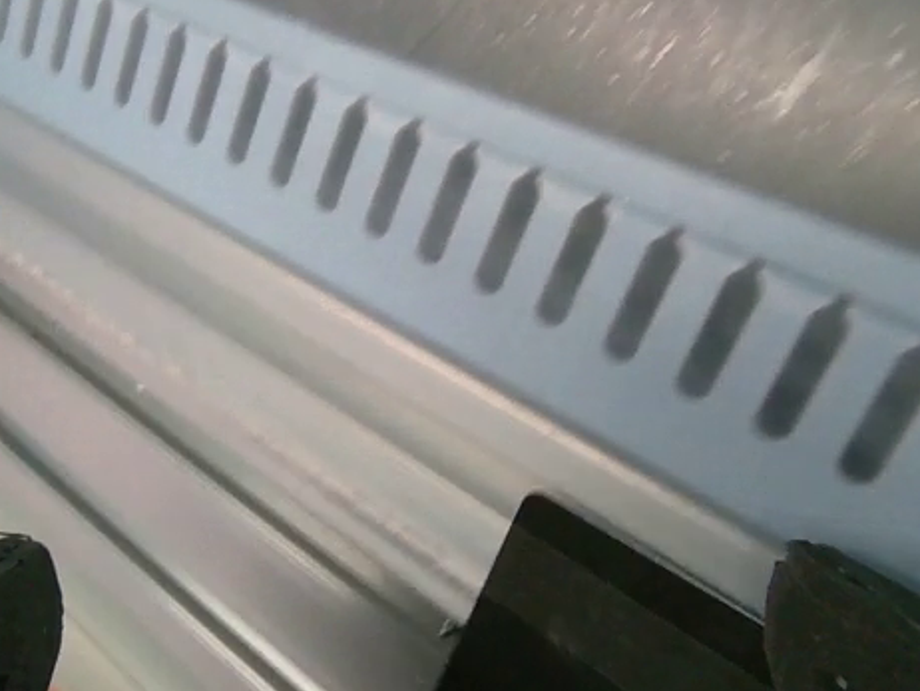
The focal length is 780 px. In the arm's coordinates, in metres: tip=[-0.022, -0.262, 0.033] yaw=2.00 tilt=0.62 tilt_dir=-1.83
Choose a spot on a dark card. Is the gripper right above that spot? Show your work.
Dark card: at (596, 686)
Spot straight below the gripper: (503, 520)
Gap right in the image ≈ 0.015 m
Gap up in the image ≈ -0.022 m
Image right, in the arm's axes = (cos(yaw), sin(yaw)) = (cos(2.00), sin(2.00)) = (-0.416, 0.909)
Image up, in the arm's axes = (-sin(yaw), cos(yaw)) = (-0.909, -0.416)
Move = gap right · image right + gap up · image up = 0.015 · (-0.416, 0.909) + (-0.022) · (-0.909, -0.416) = (0.014, 0.023) m
New position = tip + move = (-0.022, -0.262) + (0.014, 0.023) = (-0.008, -0.239) m
Distance to move = √(0.014² + 0.023²) = 0.027 m
Lined up (within 0.02 m)? 0.027 ≥ 0.02, so no
